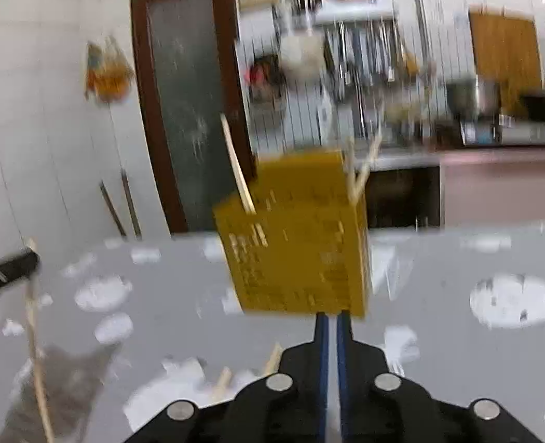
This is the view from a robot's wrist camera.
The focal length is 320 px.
nearest to cam (the holder at pixel (x=298, y=254)|point (x=360, y=68)): The holder at pixel (x=298, y=254).
3D dist point (x=282, y=272) to the holder at pixel (x=298, y=254): 3.1 centimeters.
point (x=308, y=207) z distance from camera: 29.7 centimeters.
closer to viewer point (x=459, y=139) vs point (x=446, y=428): Point (x=446, y=428).
point (x=282, y=272) depth (from camera): 33.7 centimeters.
point (x=525, y=255) range from camera: 33.3 centimeters.
point (x=471, y=184) z distance from camera: 99.6 centimeters.
direct distance point (x=446, y=428)–point (x=360, y=68): 155.4 centimeters.
